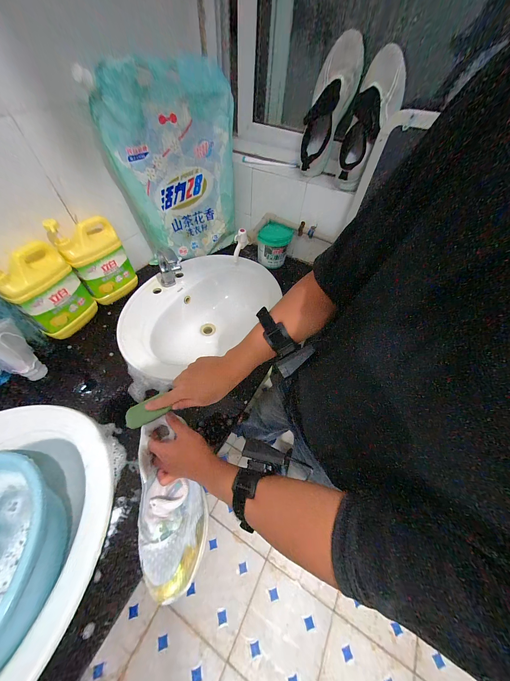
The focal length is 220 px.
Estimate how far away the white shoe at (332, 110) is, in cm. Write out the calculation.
Edge pixels: (360, 31), (301, 172)
True span across the line of sight ≈ 41.5 cm
Span in pixels = √((360 - 301)² + (172 - 31)²) = 153 px
Distance = focal length · true span / span in pixels = 220 · 41.5 / 153 = 59.7 cm
